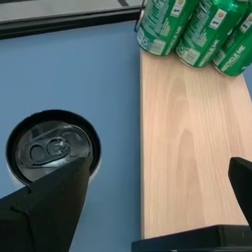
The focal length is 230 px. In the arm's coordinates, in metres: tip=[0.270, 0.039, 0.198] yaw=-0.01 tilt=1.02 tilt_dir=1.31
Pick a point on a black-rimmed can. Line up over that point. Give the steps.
Black-rimmed can: at (52, 148)
Going straight down, the gripper lands at: (85, 235)
Error right in the image ≈ -0.050 m
Error up in the image ≈ 0.020 m
Image right, in the arm's axes = (cos(yaw), sin(yaw)) = (cos(-0.01), sin(-0.01)) = (1.000, -0.010)
Image up, in the arm's axes = (-sin(yaw), cos(yaw)) = (0.010, 1.000)
Move = error right × image right + error up × image up = -0.050 × (1.000, -0.010) + 0.020 × (0.010, 1.000) = (-0.050, 0.021) m
New position = tip + move = (0.270, 0.039) + (-0.050, 0.021) = (0.220, 0.060) m
Length of the move = √((-0.050)² + 0.021²) = 0.054 m
Lined up to begin with (within 0.02 m)? 0.054 ≥ 0.02, so no
